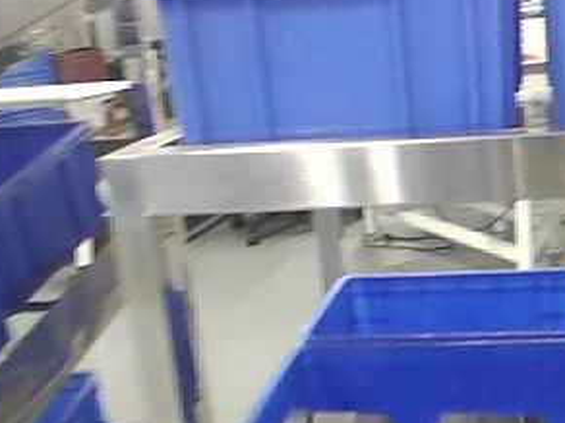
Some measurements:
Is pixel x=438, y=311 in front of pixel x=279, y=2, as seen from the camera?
No
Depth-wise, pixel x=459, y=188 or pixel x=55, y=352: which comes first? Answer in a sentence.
In the depth comparison of pixel x=459, y=188 and pixel x=55, y=352, the closer one is pixel x=459, y=188.
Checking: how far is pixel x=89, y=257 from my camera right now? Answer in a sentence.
The distance from the camera to pixel x=89, y=257 is 1.52 meters.
